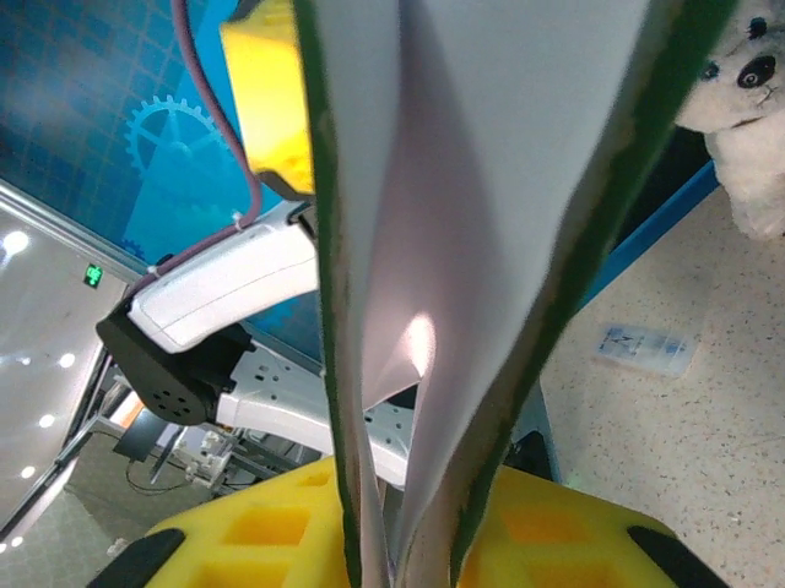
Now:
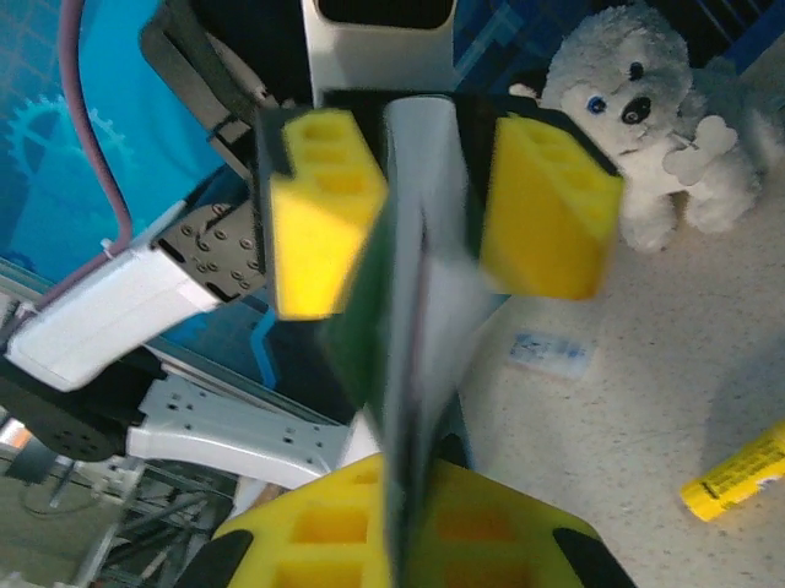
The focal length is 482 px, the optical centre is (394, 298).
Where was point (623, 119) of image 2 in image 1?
[740, 83]
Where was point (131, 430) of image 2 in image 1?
[222, 396]
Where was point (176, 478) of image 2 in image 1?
[258, 467]
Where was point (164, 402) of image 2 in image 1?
[253, 372]
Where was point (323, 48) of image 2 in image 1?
out of view
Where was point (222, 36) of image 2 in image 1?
moved
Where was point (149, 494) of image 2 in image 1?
[233, 480]
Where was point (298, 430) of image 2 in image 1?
[378, 410]
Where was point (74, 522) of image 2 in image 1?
[169, 500]
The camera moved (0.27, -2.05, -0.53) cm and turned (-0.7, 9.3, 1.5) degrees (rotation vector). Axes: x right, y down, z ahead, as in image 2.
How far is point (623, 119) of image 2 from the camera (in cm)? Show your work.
Match in image 1: (740, 83)
Lens distortion: small
With the camera's turn undone = (740, 83) rotated by (0.7, -9.3, -1.5) degrees = (629, 89)
Parallax in y = 89 - 119 = -30 px
Pixels from centre = 89 - 298 = -209 px
Depth = (focal length * move down - pixels from centre * move ahead) / parallax = (482 * (-2.05) - (-209) * (-0.53)) / (-30) = (-988.1 - 110.77) / (-30) = -1098.87 / (-30) = 36.6 cm
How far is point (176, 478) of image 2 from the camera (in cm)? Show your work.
Match in image 1: (258, 467)
Lens distortion: small
With the camera's turn undone = (258, 467) rotated by (0.7, -9.3, -1.5) degrees = (174, 475)
Parallax in y = 475 - 478 = -3 px, too small to triangulate
Estimated depth ~ 302.5 cm
